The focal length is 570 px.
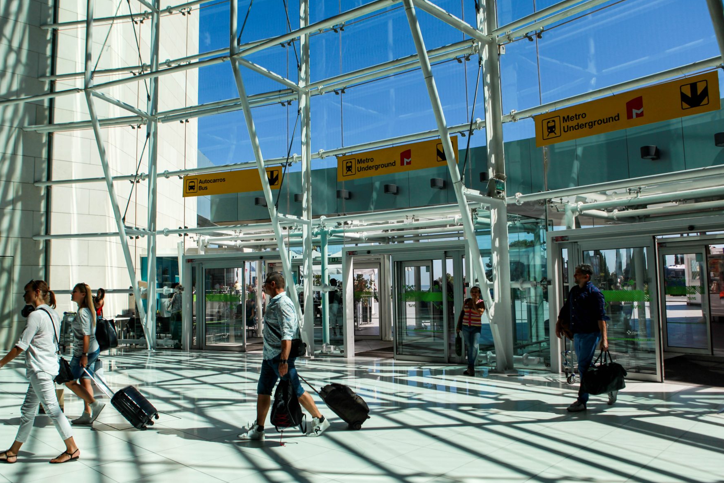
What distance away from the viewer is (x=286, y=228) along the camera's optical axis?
1434 centimetres

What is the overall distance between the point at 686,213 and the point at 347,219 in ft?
22.0

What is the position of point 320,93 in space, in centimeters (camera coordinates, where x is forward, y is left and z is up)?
(1206, 88, 316)

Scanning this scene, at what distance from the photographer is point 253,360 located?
10.8m

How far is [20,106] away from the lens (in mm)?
14094

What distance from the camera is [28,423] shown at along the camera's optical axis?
4.39m

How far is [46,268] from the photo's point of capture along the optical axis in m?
14.6

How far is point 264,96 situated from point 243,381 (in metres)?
6.95

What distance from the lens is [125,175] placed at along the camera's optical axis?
48.1 ft

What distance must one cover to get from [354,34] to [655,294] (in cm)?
812

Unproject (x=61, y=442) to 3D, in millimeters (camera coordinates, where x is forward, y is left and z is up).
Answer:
(5086, 2712, -1812)

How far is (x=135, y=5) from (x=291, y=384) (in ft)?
48.3

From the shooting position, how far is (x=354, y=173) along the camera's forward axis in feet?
40.3

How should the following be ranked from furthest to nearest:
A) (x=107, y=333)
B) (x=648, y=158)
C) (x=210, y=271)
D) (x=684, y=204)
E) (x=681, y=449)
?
(x=210, y=271)
(x=684, y=204)
(x=648, y=158)
(x=107, y=333)
(x=681, y=449)

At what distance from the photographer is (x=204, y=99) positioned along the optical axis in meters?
15.0

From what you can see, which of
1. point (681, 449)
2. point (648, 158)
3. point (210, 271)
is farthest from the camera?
point (210, 271)

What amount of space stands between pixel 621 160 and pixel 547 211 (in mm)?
1594

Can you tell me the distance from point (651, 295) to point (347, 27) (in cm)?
829

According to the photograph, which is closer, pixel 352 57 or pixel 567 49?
pixel 567 49

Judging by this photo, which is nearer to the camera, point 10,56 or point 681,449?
point 681,449

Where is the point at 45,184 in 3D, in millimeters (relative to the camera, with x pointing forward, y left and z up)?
(14343, 8088, 1448)

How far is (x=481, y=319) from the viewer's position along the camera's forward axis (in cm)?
939

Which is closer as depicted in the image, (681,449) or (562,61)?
(681,449)
